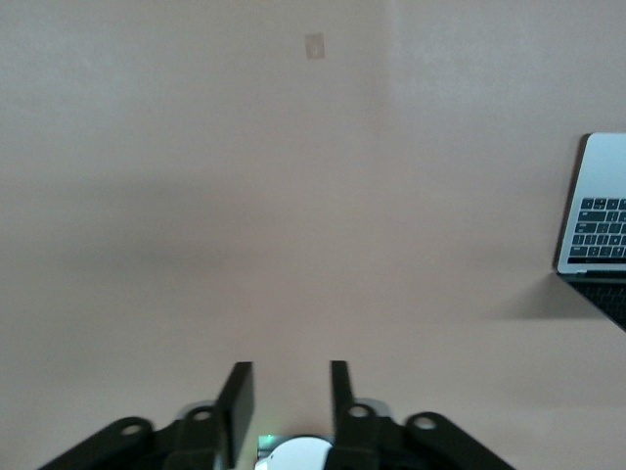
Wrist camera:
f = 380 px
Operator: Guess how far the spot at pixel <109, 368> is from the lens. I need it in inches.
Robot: 24.8 in
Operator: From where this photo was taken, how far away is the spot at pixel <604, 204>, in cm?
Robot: 55.0 cm
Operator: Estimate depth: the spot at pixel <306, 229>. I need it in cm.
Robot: 56.2 cm
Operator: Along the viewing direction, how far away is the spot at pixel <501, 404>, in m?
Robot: 0.667 m
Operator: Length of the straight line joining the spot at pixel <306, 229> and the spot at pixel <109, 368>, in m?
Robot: 0.411 m
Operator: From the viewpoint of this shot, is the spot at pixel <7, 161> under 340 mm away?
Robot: no
